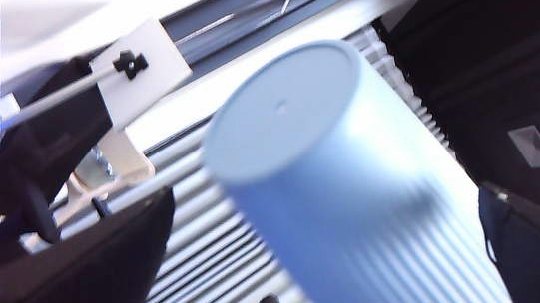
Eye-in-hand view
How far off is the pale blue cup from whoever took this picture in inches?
5.2

